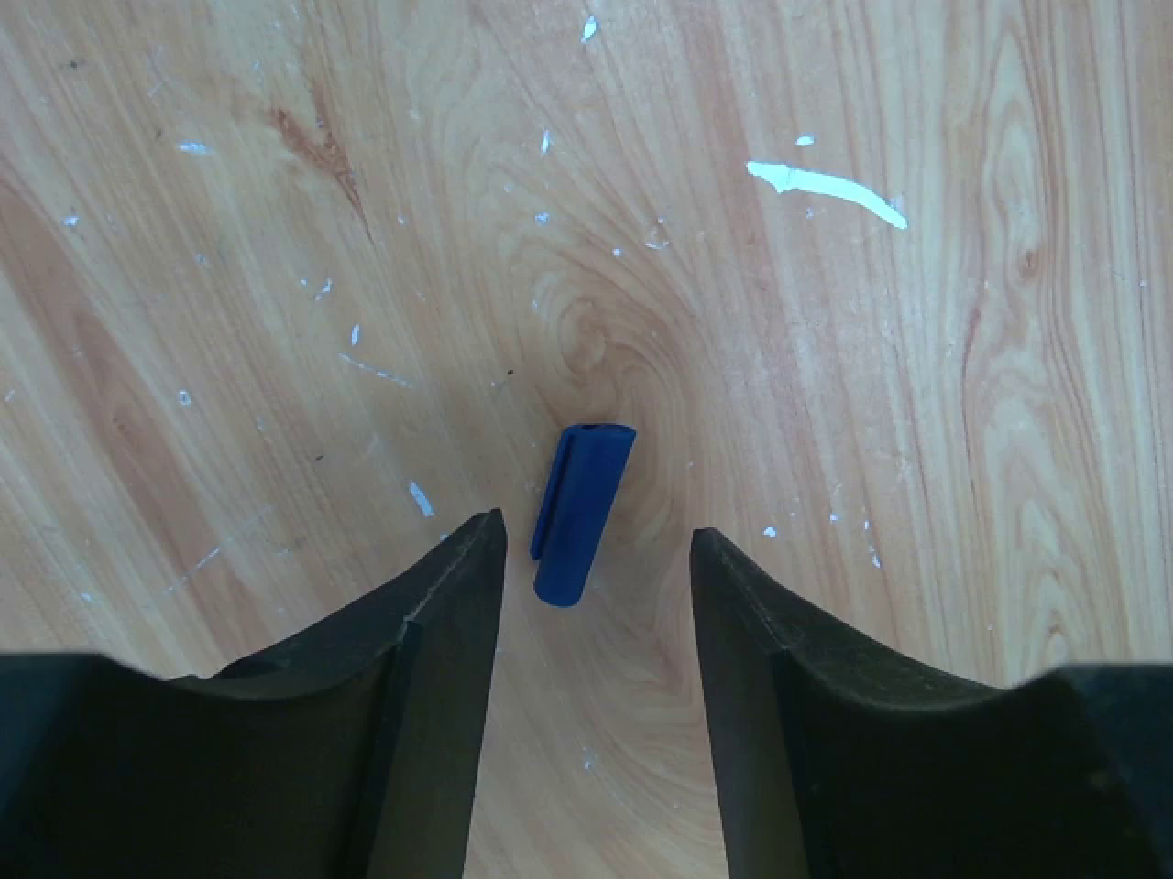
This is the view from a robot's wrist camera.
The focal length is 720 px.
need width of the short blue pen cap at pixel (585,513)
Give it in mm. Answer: 15 millimetres
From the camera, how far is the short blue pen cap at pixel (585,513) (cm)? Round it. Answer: The short blue pen cap at pixel (585,513) sits about 15 centimetres away.
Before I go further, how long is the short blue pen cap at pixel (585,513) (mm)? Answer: Around 41 millimetres long.
